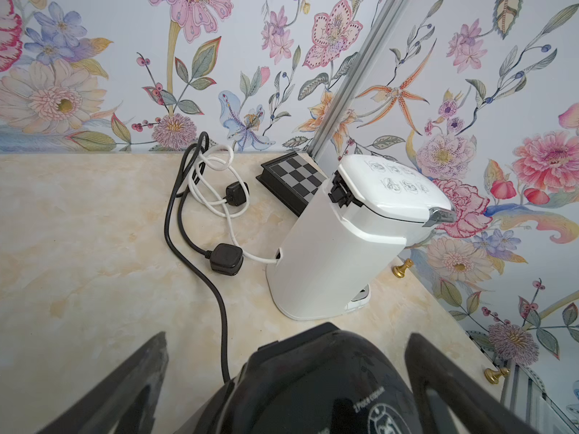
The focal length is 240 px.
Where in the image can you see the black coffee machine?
(319,386)

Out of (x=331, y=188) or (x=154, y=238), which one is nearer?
(x=331, y=188)

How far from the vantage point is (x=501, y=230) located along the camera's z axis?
0.543m

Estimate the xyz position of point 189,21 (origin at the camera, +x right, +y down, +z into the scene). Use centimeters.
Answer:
(-16.8, -30.6, 39.8)

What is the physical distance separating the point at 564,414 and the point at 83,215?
0.963 meters

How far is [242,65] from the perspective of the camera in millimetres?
505

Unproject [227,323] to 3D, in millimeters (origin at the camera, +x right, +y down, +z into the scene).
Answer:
(-85, 135, 332)

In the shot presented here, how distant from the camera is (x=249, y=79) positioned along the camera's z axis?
53.7cm

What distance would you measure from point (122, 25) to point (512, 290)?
876 millimetres

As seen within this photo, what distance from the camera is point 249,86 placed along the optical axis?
552 mm

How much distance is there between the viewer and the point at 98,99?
400 millimetres

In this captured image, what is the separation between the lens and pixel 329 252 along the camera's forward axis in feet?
0.992

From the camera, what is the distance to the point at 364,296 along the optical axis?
1.487 feet

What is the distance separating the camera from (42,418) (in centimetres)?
21.0

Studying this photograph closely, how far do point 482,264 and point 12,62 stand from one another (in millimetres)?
914

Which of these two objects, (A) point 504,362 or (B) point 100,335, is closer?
(B) point 100,335

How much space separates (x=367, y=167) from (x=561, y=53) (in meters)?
0.488

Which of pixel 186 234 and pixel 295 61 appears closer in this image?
pixel 186 234
